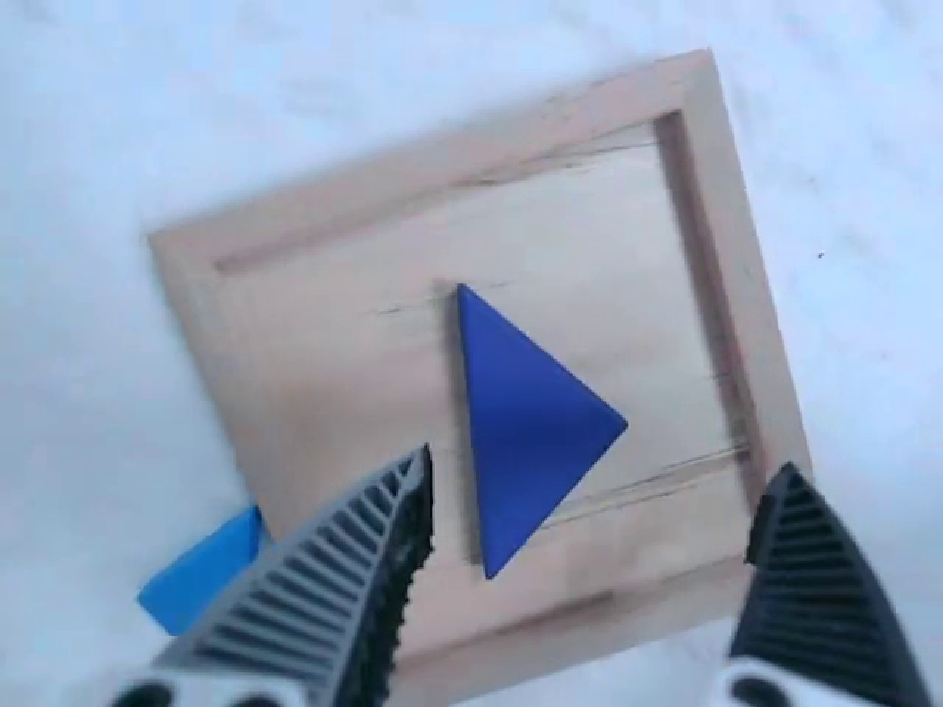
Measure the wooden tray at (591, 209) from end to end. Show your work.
Real size ≈ 11.9 cm
Edges: (251, 487), (772, 309)
Size in the image = √((772 − 251)² + (487 − 309)²) = 551 px
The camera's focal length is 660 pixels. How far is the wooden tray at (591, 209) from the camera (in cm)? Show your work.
Depth = focal length × real size ÷ size in the image = 660 × 11.9 ÷ 551 = 14.3 cm
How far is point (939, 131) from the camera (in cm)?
14.5
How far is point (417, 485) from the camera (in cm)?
10.9
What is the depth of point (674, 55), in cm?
14.0
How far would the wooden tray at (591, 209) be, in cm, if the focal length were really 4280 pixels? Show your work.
Depth = focal length × real size ÷ size in the image = 4280 × 11.9 ÷ 551 = 92.4 cm
